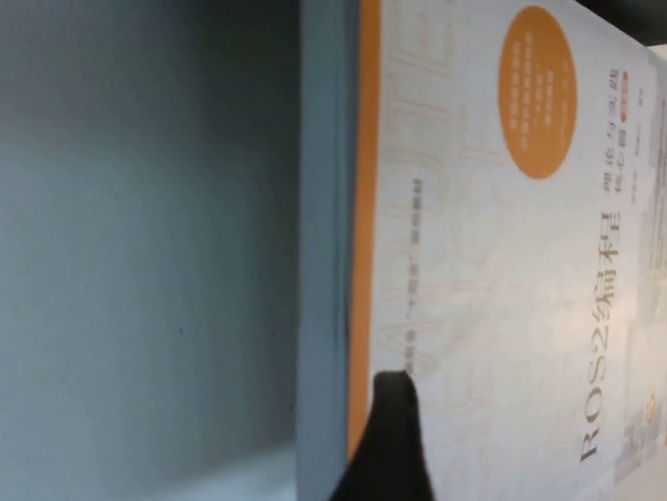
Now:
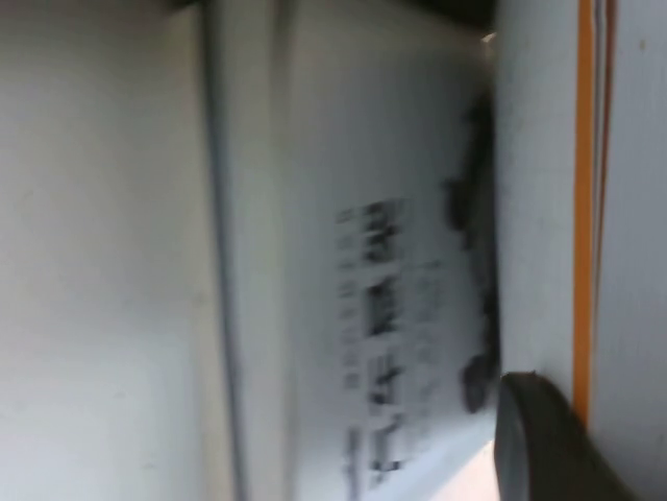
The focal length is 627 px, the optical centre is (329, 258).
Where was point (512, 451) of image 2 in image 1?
on the gripper
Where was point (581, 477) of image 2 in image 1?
on the gripper
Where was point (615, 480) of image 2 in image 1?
on the gripper
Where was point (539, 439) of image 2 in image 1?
on the gripper
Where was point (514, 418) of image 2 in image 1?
on the gripper
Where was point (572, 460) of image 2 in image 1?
on the gripper
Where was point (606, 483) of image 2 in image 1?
on the gripper
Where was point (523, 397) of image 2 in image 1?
on the gripper
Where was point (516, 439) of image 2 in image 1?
on the gripper
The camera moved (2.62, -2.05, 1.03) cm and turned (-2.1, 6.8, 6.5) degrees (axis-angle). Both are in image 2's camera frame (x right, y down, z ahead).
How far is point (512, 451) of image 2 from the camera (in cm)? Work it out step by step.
In image 1: it moves with the camera, so can't triangulate
Depth by eye ~ 10.1 cm
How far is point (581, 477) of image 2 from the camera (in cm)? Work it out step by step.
In image 1: it moves with the camera, so can't triangulate
Depth by eye ~ 7.7 cm
